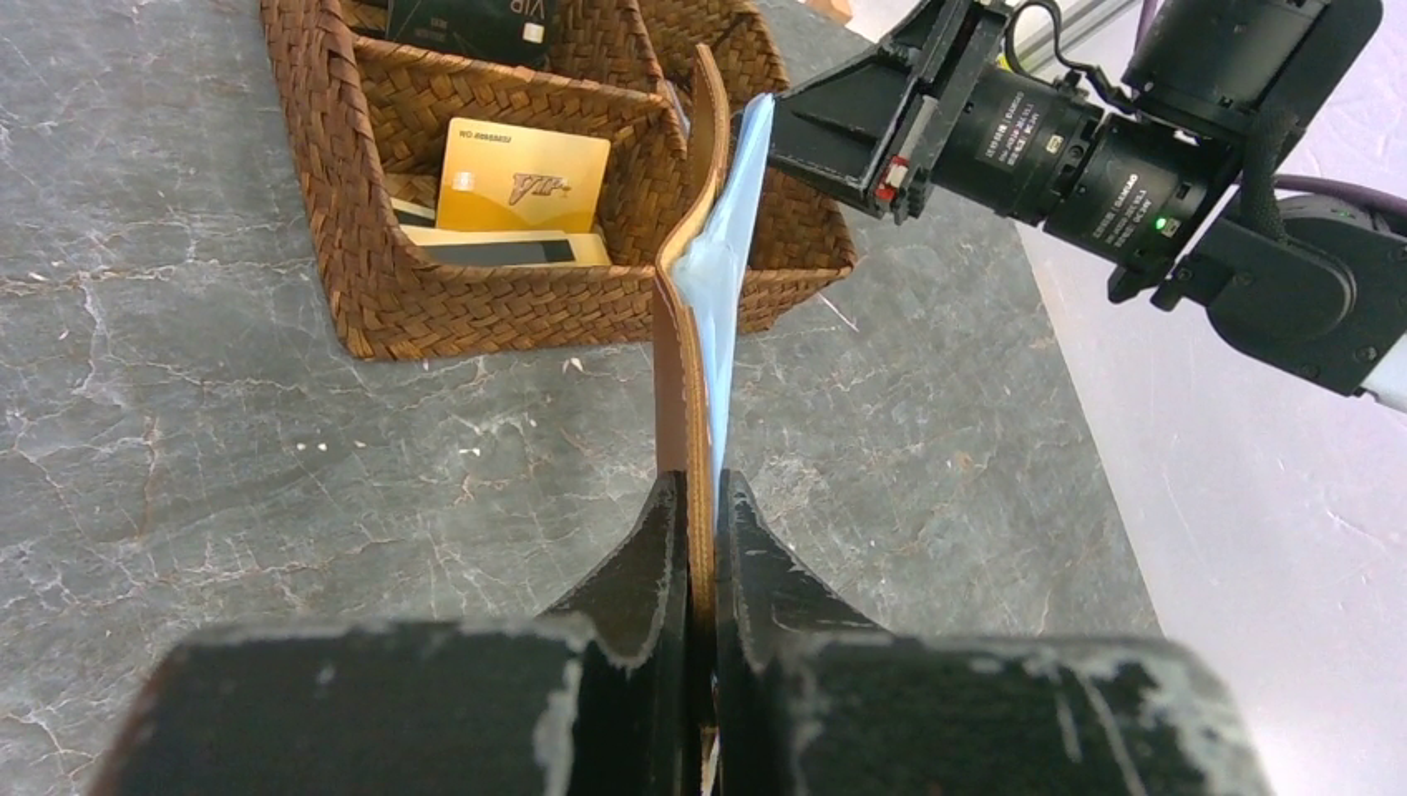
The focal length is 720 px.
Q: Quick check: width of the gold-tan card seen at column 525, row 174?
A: 4.8 centimeters
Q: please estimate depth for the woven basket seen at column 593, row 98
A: 32.8 centimeters
